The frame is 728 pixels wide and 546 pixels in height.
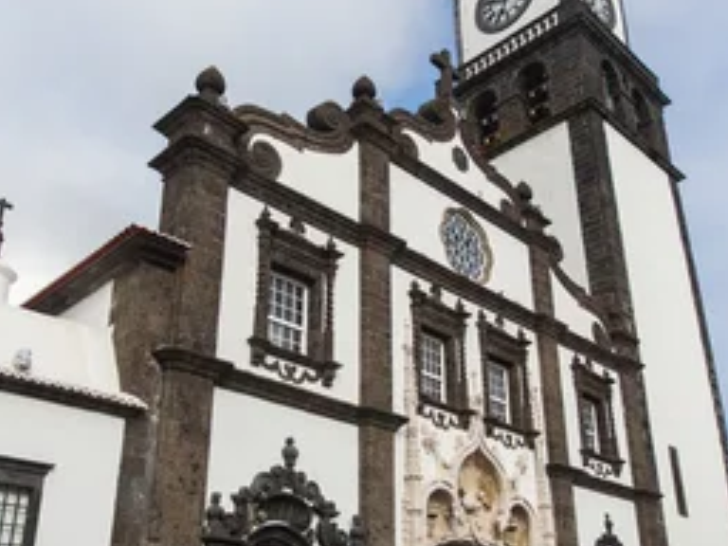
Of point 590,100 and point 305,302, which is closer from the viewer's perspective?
point 305,302

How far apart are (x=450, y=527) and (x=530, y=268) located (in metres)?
7.39

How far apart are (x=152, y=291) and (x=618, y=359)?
13.3m

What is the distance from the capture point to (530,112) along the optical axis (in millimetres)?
26832

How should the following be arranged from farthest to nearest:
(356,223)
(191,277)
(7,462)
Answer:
1. (356,223)
2. (191,277)
3. (7,462)

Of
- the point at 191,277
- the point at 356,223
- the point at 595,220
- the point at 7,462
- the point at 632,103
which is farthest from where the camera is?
the point at 632,103

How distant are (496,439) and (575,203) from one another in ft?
32.6

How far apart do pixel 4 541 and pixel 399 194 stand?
394 inches

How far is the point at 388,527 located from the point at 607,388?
9021mm

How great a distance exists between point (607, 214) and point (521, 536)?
1049 centimetres

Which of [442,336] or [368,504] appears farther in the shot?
[442,336]

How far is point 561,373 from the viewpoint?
1885 centimetres

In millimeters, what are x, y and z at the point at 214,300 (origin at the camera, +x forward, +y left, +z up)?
(12173, 2196, -412)

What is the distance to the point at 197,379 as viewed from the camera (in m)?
11.4

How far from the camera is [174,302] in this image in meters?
11.8

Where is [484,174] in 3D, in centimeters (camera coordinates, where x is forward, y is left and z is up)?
(1977, -287, 229)

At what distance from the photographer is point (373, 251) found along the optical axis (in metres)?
15.2

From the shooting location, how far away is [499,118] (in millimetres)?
27324

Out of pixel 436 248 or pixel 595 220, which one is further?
pixel 595 220

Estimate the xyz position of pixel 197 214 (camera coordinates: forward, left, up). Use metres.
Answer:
(12.46, 2.49, 0.86)

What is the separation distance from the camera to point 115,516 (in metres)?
10.3

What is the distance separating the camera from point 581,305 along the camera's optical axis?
21.0 m

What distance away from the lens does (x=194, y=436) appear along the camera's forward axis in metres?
11.1
